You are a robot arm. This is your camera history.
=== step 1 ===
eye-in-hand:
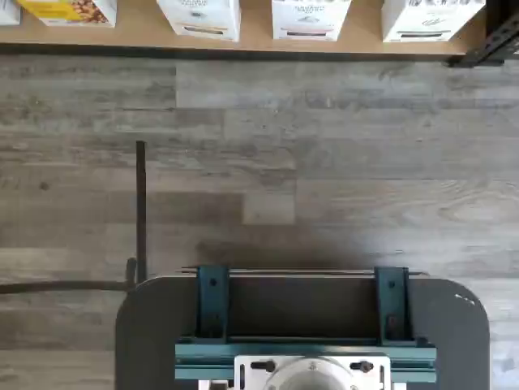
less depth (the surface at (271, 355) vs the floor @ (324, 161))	The surface at (271, 355).
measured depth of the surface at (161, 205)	1.00 meters.
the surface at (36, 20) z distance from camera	0.92 meters.
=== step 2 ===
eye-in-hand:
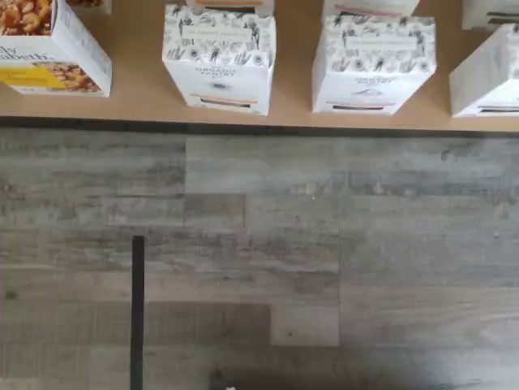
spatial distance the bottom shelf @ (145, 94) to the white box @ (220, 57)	0.22 meters.
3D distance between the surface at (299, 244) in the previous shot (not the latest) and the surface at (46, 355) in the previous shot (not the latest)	0.56 meters.
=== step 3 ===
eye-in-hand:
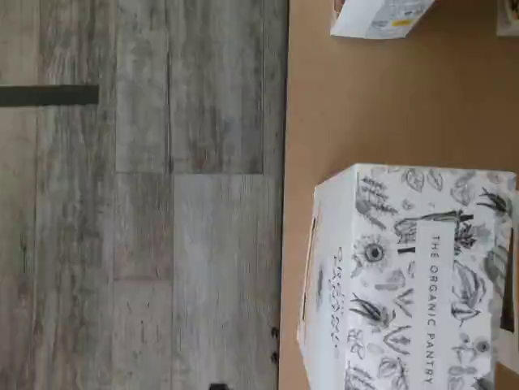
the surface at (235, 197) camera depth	0.45 meters.
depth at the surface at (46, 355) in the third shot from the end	1.00 meters.
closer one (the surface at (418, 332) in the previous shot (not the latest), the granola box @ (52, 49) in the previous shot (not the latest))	The granola box @ (52, 49) in the previous shot (not the latest).
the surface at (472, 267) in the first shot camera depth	0.98 meters.
